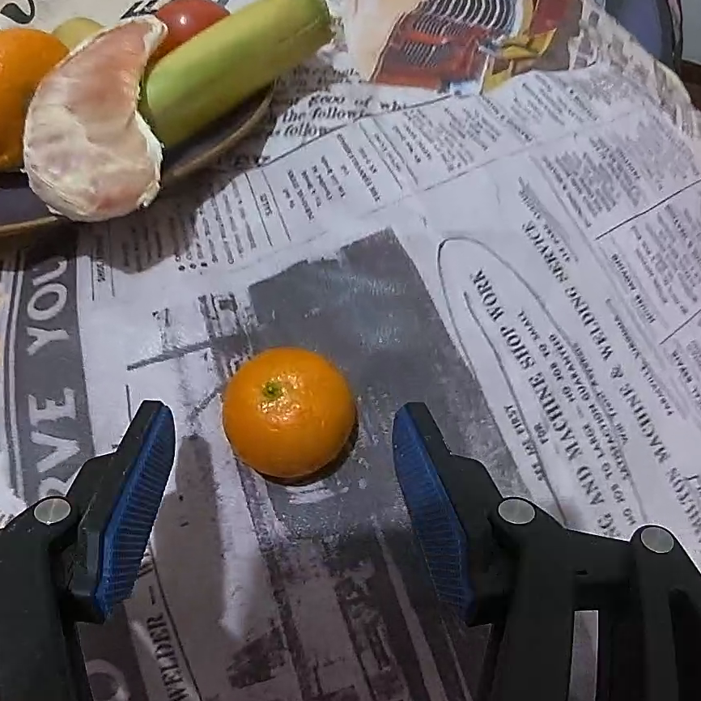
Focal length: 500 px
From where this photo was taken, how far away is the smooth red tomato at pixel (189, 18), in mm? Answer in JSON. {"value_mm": 203}
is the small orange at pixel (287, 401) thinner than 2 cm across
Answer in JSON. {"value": false}
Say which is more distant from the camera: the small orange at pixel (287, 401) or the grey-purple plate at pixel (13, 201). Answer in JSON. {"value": "grey-purple plate"}
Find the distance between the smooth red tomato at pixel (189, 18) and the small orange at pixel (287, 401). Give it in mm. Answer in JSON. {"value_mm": 181}
